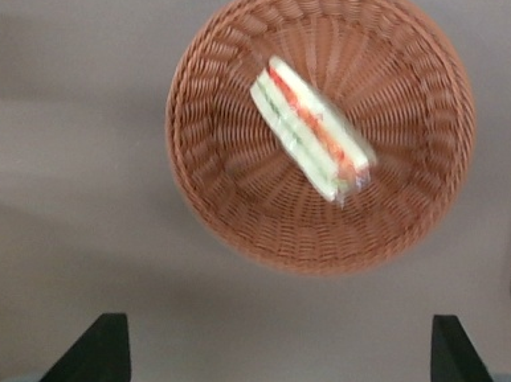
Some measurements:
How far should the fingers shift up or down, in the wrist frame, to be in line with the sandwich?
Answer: 2.9 centimeters up.
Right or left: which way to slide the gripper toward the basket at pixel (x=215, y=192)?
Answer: Left.
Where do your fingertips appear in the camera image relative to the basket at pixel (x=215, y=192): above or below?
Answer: Below.
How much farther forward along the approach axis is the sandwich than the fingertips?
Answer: 29.4 centimeters.
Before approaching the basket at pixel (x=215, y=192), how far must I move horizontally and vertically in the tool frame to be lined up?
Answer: 9.7 centimeters left and 4.4 centimeters down.
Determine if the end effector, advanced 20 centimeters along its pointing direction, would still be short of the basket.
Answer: Yes.
